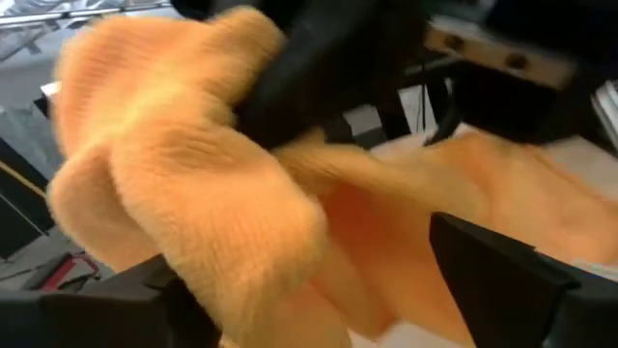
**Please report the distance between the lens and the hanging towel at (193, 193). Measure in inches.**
2.9

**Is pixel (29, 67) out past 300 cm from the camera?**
yes

